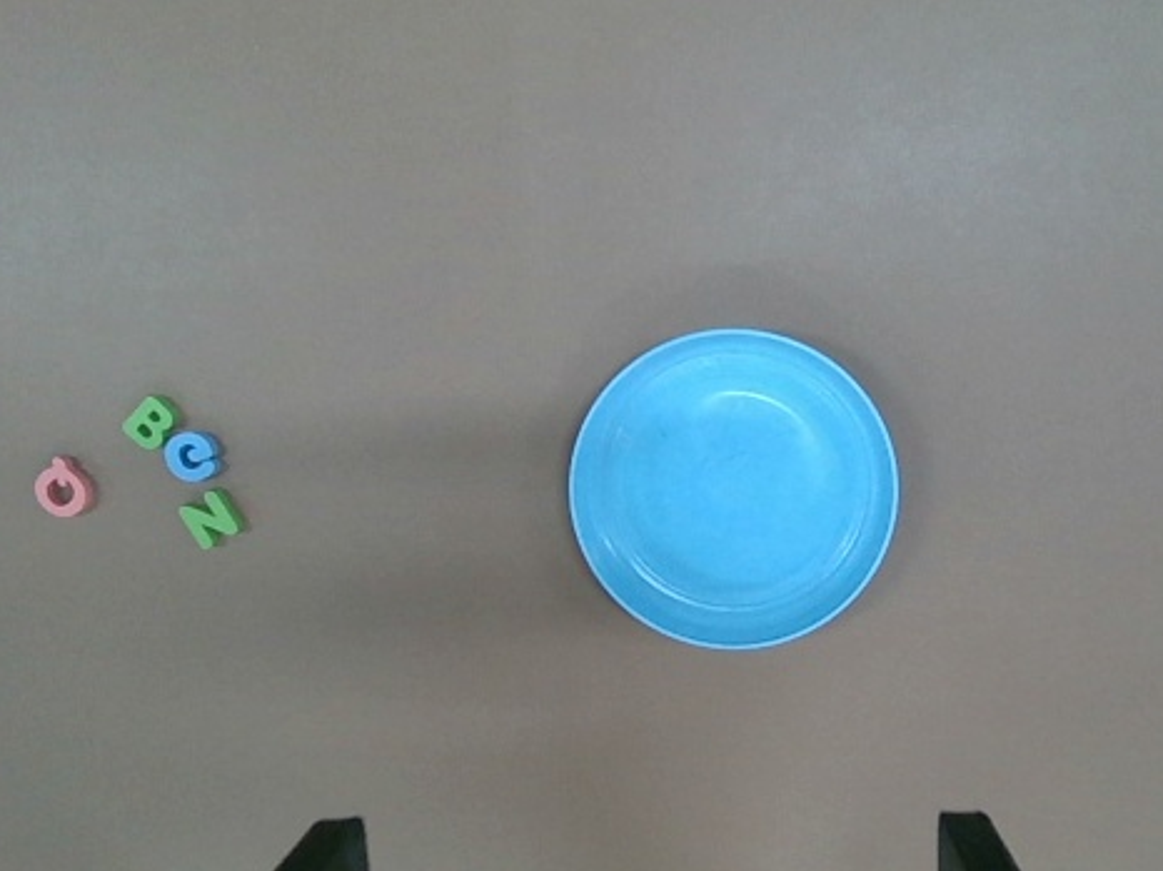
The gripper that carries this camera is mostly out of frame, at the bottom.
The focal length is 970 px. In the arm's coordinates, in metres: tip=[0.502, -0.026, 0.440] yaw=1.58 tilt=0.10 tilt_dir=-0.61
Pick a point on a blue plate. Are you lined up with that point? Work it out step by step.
Blue plate: pixel (737, 477)
Spot straight below the gripper: (734, 436)
Offset right in the image ≈ 0.002 m
Offset up in the image ≈ -0.026 m
Image right, in the arm's axes = (cos(yaw), sin(yaw)) = (cos(1.58), sin(1.58)) = (-0.009, 1.000)
Image up, in the arm's axes = (-sin(yaw), cos(yaw)) = (-1.000, -0.009)
Move = offset right · image right + offset up · image up = 0.002 · (-0.009, 1.000) + (-0.026) · (-1.000, -0.009) = (0.026, 0.002) m
Goal = tip + move = (0.502, -0.026) + (0.026, 0.002) = (0.528, -0.024) m
Length of the move = √(0.026² + 0.002²) = 0.026 m
Lined up (within 0.02 m)? 0.026 ≥ 0.02, so no
